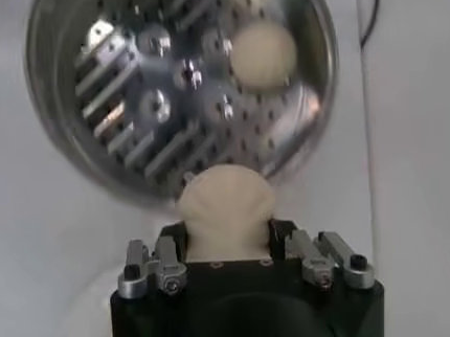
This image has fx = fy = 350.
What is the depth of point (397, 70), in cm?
61.3
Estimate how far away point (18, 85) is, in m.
0.505
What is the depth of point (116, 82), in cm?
38.2
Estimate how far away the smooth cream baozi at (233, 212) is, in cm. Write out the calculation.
Real size: about 6.6 cm
Edge pixels: (180, 215), (274, 211)
Size in the image = sqrt((274 - 180)^2 + (215 - 211)^2) = 94 px
Distance = focal length * real size / size in the image = 350 * 6.6 / 94 = 24.6 cm
